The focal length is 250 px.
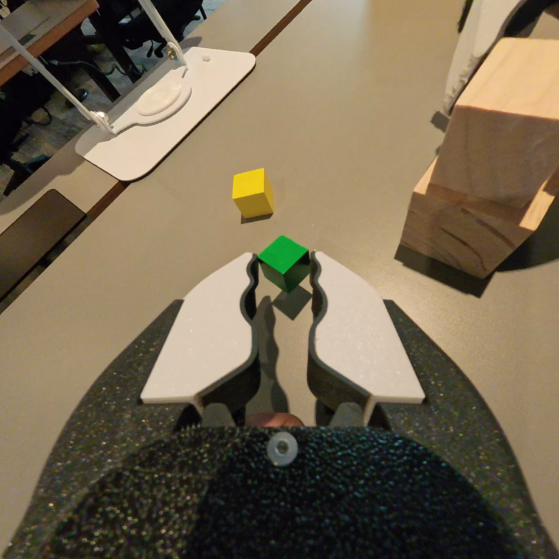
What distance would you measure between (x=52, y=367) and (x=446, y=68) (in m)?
0.413

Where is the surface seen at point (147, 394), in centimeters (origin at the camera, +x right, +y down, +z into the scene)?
(-3.3, 2.8, 6.4)

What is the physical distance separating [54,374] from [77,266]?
0.322 feet

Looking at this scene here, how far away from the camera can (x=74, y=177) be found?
0.313 m

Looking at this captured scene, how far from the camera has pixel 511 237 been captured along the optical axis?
10.9 centimetres

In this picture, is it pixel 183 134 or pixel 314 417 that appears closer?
pixel 314 417

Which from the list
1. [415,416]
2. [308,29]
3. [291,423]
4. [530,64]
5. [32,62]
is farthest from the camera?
[308,29]

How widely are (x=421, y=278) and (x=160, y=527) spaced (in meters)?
0.159

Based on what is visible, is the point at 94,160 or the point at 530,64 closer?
the point at 530,64

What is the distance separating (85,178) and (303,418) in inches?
13.93

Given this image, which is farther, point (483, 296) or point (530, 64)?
point (483, 296)

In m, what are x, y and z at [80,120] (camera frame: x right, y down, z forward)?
(-1.747, -1.402, 2.268)

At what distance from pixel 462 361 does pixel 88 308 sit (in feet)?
0.889

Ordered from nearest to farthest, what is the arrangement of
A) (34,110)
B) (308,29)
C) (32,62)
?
(32,62) < (308,29) < (34,110)

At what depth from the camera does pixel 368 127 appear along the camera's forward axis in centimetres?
21.6

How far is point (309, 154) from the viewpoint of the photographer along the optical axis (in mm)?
222

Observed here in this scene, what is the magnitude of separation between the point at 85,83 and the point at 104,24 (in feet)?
6.075

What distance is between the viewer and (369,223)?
0.178 m

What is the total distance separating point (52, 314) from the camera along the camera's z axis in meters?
0.225

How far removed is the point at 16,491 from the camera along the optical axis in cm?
16.7

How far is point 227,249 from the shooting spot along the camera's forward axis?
0.203 meters

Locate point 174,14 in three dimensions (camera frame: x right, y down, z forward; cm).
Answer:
(-63.2, -161.9, 154.6)

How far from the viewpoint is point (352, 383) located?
66 mm
